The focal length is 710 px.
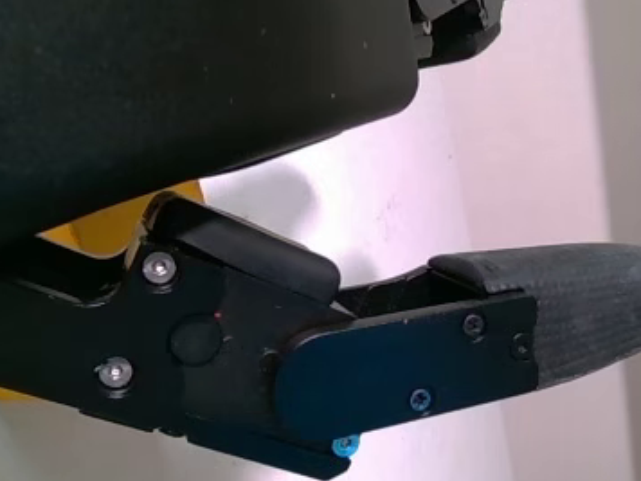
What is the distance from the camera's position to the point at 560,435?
77.8 centimetres

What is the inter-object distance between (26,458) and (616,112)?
0.596 meters

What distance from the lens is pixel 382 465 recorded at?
444mm

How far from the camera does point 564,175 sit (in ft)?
2.217

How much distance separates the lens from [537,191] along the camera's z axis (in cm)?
68.7

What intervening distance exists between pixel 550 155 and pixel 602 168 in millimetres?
51

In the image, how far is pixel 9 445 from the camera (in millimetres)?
201

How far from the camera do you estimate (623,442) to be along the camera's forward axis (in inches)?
30.15

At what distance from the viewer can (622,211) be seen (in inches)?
26.63

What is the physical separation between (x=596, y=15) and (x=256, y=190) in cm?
42.8

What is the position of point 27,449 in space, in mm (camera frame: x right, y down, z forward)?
(-84, 61, 206)

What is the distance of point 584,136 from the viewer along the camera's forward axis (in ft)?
2.161

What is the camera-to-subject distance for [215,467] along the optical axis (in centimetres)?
28.6

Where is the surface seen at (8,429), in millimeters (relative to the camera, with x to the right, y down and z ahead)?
(-88, 53, 201)

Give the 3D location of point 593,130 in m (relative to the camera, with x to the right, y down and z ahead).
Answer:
(0.257, -0.103, 0.655)
